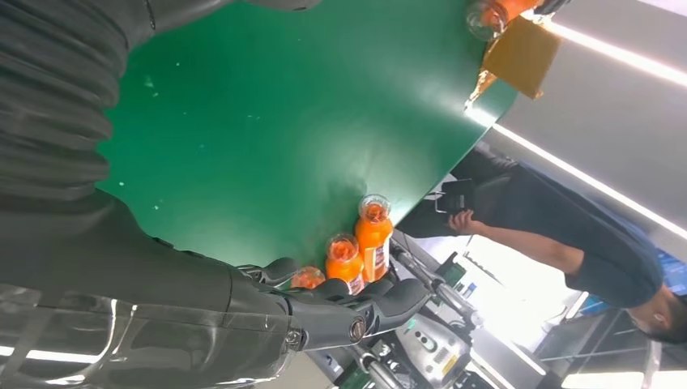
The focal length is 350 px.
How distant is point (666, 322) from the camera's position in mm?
1189

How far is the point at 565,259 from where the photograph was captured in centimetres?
109.9

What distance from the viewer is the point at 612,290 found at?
1094 millimetres
